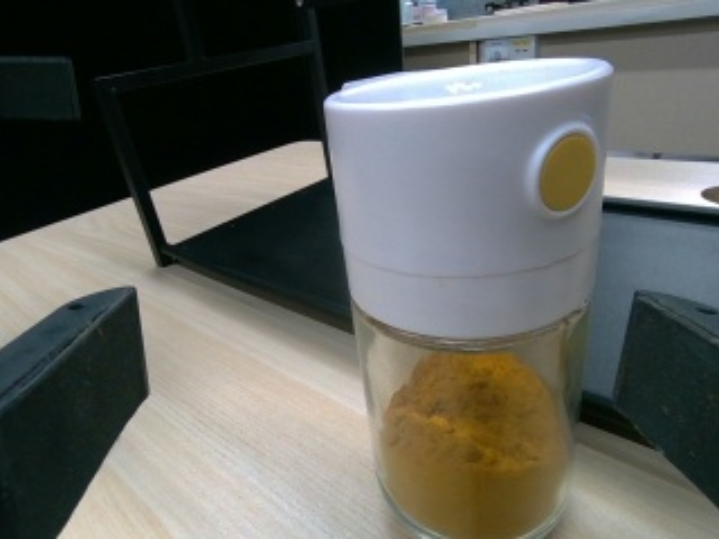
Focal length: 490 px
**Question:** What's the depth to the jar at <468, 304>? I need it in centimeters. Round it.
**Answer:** 11cm

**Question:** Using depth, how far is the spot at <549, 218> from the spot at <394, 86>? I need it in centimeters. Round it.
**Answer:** 5cm

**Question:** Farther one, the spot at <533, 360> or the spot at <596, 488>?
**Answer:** The spot at <596, 488>

